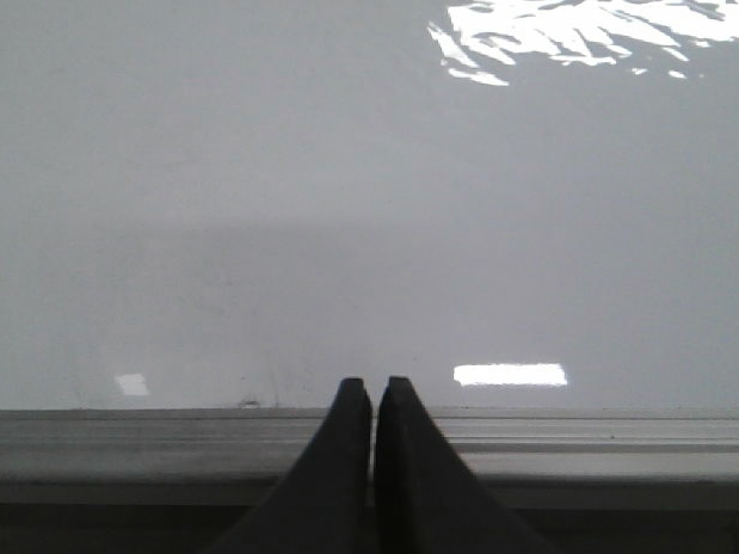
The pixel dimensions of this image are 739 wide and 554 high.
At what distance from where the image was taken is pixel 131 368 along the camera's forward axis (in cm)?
18.1

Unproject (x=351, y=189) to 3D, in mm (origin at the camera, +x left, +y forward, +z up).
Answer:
(5, 179, 27)

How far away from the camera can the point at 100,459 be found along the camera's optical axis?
6.54 inches

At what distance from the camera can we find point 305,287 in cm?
17.8

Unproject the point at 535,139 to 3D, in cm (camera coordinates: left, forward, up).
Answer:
(-5.0, 17.5, 4.1)

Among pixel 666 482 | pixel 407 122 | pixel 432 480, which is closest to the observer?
pixel 432 480

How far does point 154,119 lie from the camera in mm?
187

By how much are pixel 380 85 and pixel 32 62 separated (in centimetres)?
11.4

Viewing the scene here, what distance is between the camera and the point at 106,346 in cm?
18.2

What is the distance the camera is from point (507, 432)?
169 mm

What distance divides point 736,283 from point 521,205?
0.06m

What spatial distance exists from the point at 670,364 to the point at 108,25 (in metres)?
0.20

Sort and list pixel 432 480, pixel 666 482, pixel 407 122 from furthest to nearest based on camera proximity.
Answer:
1. pixel 407 122
2. pixel 666 482
3. pixel 432 480

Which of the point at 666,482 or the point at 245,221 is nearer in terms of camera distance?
the point at 666,482

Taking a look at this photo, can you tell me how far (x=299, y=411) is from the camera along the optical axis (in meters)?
0.17

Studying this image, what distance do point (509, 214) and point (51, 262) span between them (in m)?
0.14

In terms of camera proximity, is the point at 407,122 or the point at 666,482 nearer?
the point at 666,482

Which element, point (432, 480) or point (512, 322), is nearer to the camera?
point (432, 480)

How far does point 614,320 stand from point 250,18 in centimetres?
14.4

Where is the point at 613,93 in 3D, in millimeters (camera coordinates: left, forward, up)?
(-72, 174, 54)

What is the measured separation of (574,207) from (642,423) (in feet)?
0.21

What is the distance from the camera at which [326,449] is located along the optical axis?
0.281 feet

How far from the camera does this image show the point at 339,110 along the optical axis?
181mm
